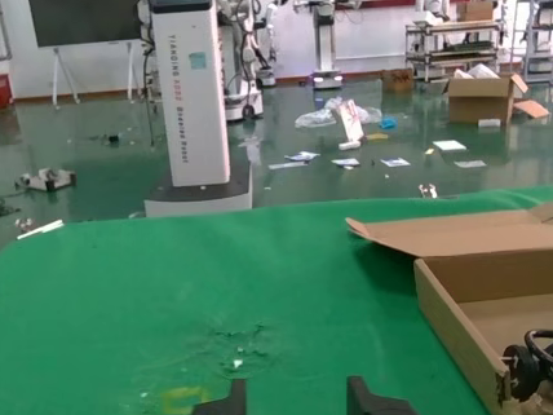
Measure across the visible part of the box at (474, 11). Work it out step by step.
Physical span: about 35.8 cm
Opposite edges: (458, 11), (492, 11)
Apparent span = 492 - 458 = 34 px
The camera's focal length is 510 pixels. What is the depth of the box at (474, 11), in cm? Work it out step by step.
Depth = focal length * physical span / apparent span = 510 * 35.8 / 34 = 537.0 cm
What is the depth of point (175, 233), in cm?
77.0
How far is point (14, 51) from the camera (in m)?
6.448
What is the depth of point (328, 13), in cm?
593.6
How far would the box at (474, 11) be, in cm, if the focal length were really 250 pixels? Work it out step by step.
Depth = focal length * physical span / apparent span = 250 * 35.8 / 34 = 263.2 cm
